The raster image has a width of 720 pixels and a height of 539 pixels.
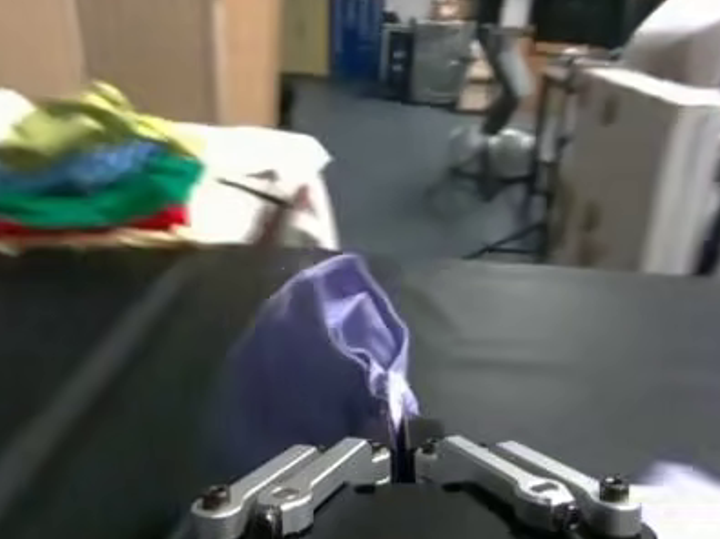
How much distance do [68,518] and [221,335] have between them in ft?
0.642

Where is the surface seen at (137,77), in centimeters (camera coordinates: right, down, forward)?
(-76.2, -65.7, 207.5)

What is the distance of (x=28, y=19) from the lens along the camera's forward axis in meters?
1.946

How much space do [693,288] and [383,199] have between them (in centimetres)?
278.6

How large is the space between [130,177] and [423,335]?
1.277 feet

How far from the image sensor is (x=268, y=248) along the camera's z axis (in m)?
0.662

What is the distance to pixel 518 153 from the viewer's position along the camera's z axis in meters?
3.630

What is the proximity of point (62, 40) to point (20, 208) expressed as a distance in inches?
65.97

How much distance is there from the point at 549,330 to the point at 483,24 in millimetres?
2848

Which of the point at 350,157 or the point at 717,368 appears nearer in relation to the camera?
the point at 717,368

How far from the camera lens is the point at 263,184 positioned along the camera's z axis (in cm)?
86.9

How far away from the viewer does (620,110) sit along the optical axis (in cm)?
150.5

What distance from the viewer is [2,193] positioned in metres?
0.651

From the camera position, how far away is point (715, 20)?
2.206 metres

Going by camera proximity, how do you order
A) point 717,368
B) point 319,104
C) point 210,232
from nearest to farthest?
1. point 717,368
2. point 210,232
3. point 319,104

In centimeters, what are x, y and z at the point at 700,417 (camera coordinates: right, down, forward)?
(24.4, 10.6, 41.7)

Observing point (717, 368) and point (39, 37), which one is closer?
point (717, 368)

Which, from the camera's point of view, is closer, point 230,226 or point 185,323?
point 185,323

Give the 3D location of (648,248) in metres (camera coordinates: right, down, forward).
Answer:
(0.657, -0.048, 1.346)

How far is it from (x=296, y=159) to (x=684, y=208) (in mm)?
864

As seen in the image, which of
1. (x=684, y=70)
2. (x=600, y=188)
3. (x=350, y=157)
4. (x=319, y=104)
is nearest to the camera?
(x=600, y=188)

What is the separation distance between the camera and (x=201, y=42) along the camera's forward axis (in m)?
1.998

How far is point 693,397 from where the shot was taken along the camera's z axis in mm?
439
